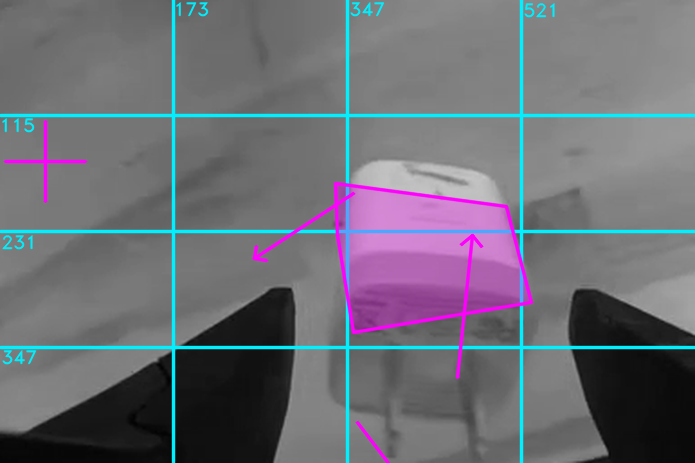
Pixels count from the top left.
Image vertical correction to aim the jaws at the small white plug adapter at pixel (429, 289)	up
